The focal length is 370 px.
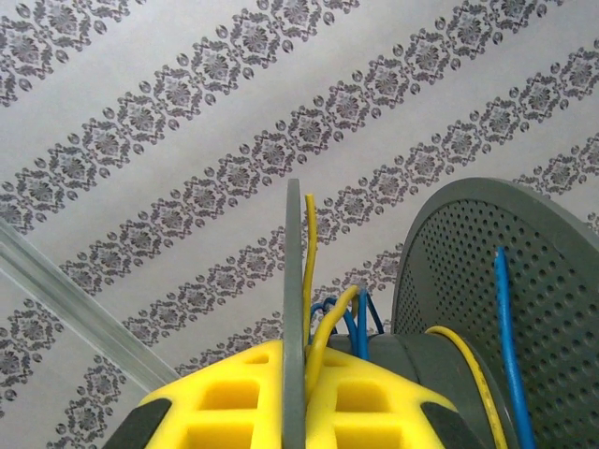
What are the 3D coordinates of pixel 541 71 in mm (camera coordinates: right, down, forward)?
(340, -214, 498)

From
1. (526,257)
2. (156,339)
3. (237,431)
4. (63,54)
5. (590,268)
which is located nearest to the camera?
(237,431)

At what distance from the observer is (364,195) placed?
1.835 ft

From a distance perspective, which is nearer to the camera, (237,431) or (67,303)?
(237,431)

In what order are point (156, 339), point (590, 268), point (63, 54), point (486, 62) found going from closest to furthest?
point (590, 268)
point (63, 54)
point (486, 62)
point (156, 339)

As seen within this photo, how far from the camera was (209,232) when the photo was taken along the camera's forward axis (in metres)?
0.562

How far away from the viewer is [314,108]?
0.497 m

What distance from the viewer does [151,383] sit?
643 mm

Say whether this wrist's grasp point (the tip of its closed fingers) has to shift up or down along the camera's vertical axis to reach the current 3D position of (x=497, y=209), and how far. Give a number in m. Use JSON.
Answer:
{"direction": "up", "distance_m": 0.040}

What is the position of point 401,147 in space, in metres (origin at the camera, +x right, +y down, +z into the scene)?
(0.155, -0.116, 0.530)

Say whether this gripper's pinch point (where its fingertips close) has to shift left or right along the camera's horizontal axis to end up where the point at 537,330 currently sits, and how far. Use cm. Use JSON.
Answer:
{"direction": "right", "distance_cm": 6.6}

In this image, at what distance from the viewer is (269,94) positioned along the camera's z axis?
48.4cm

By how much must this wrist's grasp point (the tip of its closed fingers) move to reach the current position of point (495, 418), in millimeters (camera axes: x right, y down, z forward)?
(58, 21, 12)

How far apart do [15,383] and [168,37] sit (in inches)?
18.48

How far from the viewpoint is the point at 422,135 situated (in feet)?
1.721

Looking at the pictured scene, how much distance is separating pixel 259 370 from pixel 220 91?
1.505 feet

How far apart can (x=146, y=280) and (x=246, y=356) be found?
1.823ft

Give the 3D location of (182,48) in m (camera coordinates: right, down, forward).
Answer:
(-0.137, -0.221, 0.451)

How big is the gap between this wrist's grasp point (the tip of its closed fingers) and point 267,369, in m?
0.019

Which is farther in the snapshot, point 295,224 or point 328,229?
point 328,229

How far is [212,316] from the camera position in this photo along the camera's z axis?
2.073 feet

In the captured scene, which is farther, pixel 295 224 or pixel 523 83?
pixel 523 83

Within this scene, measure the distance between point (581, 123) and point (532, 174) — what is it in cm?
9.3

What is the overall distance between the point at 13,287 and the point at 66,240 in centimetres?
9.2

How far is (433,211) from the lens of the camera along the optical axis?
0.165m

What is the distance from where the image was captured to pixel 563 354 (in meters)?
0.091

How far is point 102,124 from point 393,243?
0.460m
